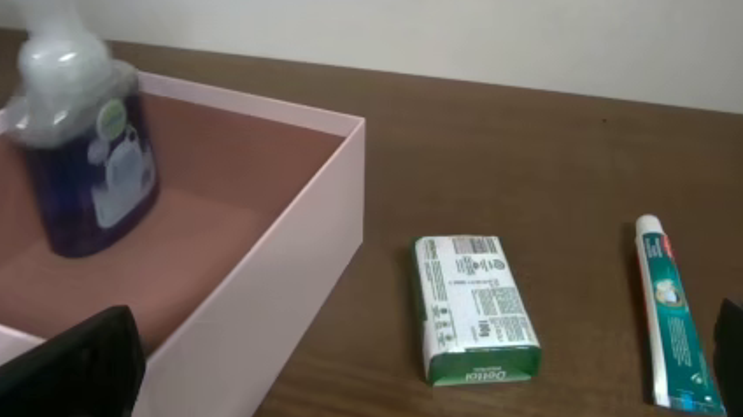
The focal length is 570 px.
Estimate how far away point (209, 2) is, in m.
0.638
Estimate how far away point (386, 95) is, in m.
0.587
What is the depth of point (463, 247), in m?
0.338
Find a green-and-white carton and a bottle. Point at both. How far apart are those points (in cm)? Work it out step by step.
Green-and-white carton: pixel (479, 335), depth ≈ 28.1 cm
Bottle: pixel (74, 111), depth ≈ 29.9 cm
Offset in the image plane ≈ 24.0 cm
Depth offset = 29.9 - 28.1 = 1.8 cm
Distance = sqrt(offset in the image plane^2 + depth offset^2) = sqrt(24.0^2 + 1.8^2) = 24.1 cm
